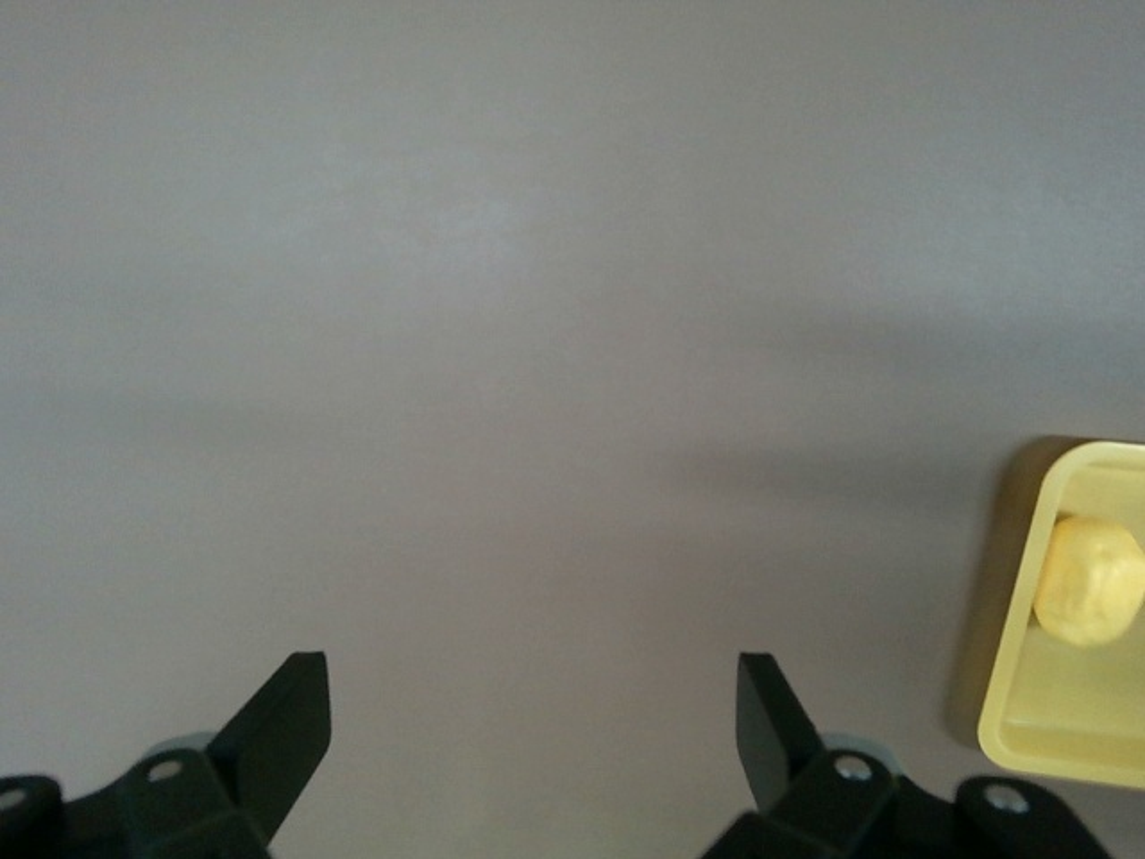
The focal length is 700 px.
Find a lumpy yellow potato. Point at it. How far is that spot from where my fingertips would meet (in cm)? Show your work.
Where the fingertips would meet: pixel (534, 699), depth ≈ 16.4 cm
Lumpy yellow potato: pixel (1092, 589), depth ≈ 45.7 cm
Forward = object depth − fingertip depth = 45.7 − 16.4 = 29.3 cm
Right of the fingertips ≈ 35.3 cm
Down from the fingertips ≈ 3.9 cm
Straight-line distance = √(forward² + right² + down²) = √(29.3² + 35.3² + 3.9²) = 46.0 cm
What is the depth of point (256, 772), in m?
0.119
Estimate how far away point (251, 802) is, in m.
0.117
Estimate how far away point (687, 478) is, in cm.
51.5
